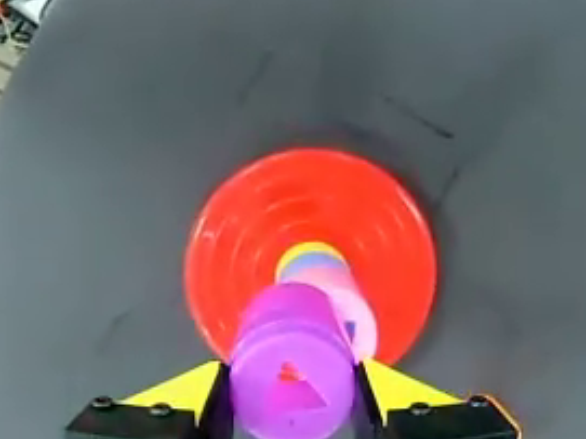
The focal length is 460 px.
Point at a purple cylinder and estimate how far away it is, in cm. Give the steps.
Pixel: (293, 366)
Edge pixels: (230, 365), (353, 365)
Apparent size = 353 − 230 = 123 px
Real size ≈ 3.0 cm
Distance from the camera = focal length × real size / apparent size = 460 × 3.0 / 123 = 11.2 cm
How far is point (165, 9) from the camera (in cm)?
31.4
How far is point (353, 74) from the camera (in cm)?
31.4
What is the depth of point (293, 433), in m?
0.104
